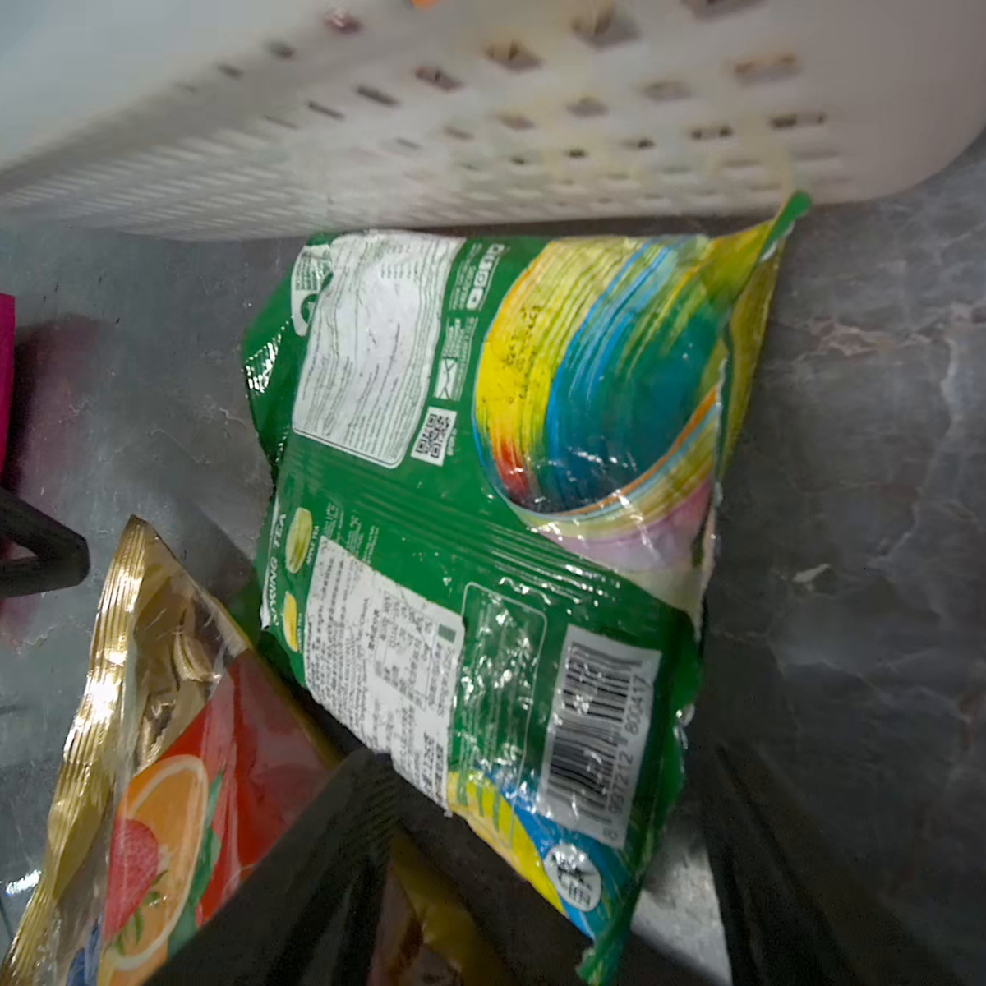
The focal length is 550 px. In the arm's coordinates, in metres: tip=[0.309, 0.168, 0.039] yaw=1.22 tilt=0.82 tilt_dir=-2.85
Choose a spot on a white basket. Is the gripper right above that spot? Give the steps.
White basket: at (661, 121)
Spot straight below the gripper: (586, 772)
Gap right in the picture ≈ 0.032 m
Gap up in the picture ≈ 0.091 m
Picture right, in the arm's axes = (cos(yaw), sin(yaw)) = (cos(1.22), sin(1.22)) = (0.344, 0.939)
Picture up, in the arm's axes = (-sin(yaw), cos(yaw)) = (-0.939, 0.344)
Move = gap right · picture right + gap up · picture up = 0.032 · (0.344, 0.939) + 0.091 · (-0.939, 0.344) = (-0.074, 0.061) m
Goal = tip + move = (0.309, 0.168) + (-0.074, 0.061) = (0.235, 0.229) m
Distance to move = √((-0.074)² + 0.061²) = 0.096 m
Lined up (within 0.02 m)? 0.096 ≥ 0.02, so no
